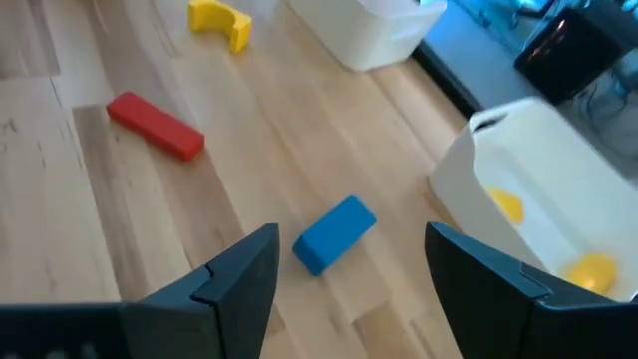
**Question:** Sweeping a sheet leftward across the whole view, which ends up covered last: the red block at [132, 111] or the blue block at [324, 242]?
(A) the red block
(B) the blue block
**Answer:** A

**Question:** Which way should the wrist shift in the image, left or right, to go from hovering above the blue block at [324, 242] to hovering above the red block at [132, 111]?
(A) right
(B) left
**Answer:** B

